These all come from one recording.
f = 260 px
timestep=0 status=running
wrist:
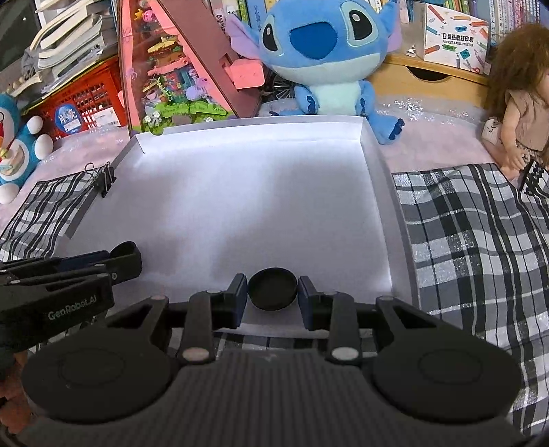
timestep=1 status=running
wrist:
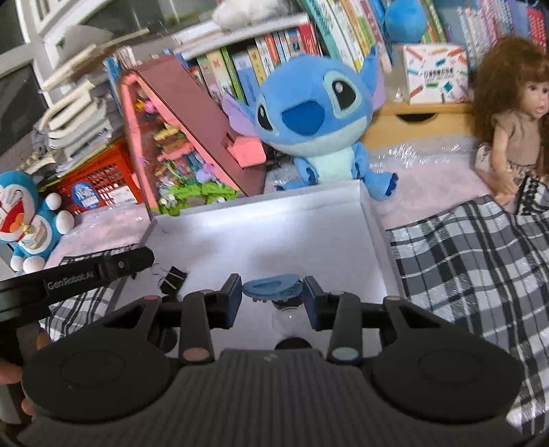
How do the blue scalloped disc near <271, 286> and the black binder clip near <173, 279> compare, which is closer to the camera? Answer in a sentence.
In the depth comparison of the blue scalloped disc near <271, 286> and the black binder clip near <173, 279>, the closer one is the blue scalloped disc.
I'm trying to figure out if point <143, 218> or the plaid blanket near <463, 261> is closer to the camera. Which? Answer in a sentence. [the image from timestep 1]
Comparing point <143, 218> and the plaid blanket near <463, 261>, the smaller distance from the camera belongs to the plaid blanket near <463, 261>.
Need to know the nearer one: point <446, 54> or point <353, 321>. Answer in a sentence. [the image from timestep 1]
When point <446, 54> and point <353, 321> are compared by distance to the camera, the closer is point <353, 321>.
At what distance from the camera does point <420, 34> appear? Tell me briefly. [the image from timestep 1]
Point <420, 34> has a depth from the camera of 25.3 centimetres.
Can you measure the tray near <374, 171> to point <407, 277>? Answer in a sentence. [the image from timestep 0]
A straight line from the tray near <374, 171> to point <407, 277> would be 11.6 centimetres long.
